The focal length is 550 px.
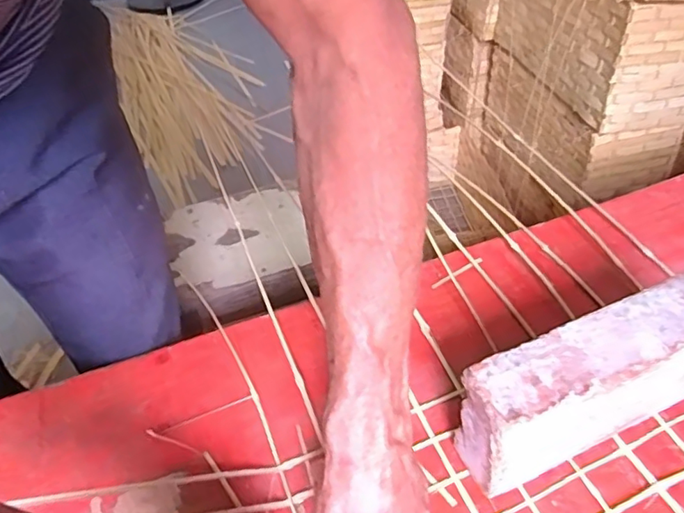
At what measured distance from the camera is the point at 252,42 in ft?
7.46

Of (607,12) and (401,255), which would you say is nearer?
(401,255)

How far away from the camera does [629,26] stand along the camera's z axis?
78.1cm

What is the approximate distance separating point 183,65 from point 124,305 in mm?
1817

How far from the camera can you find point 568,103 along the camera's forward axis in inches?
38.03

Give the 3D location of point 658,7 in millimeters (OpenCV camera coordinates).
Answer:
(465, -366, 785)

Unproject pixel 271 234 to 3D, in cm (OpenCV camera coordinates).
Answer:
(-11.0, -3.4, 85.1)

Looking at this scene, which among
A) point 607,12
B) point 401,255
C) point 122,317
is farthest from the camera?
point 607,12

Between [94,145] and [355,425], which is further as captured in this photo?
[94,145]

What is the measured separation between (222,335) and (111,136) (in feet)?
0.69

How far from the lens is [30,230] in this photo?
43.1cm

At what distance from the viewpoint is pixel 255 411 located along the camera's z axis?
48.4cm

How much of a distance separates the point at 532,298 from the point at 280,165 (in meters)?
1.21

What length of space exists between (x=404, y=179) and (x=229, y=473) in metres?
0.29

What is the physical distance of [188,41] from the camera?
2.26 m

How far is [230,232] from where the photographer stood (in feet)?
2.83

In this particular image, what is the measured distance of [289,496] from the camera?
0.43 metres

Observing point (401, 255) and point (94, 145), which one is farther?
point (94, 145)

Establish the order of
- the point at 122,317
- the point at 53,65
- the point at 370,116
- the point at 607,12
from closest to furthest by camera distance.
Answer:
the point at 370,116, the point at 53,65, the point at 122,317, the point at 607,12

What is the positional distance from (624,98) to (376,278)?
0.74 metres

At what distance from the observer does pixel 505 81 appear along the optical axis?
1.18 meters

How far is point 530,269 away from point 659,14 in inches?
20.23

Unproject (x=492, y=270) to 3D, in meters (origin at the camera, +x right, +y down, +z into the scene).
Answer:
(0.159, 0.014, 0.582)
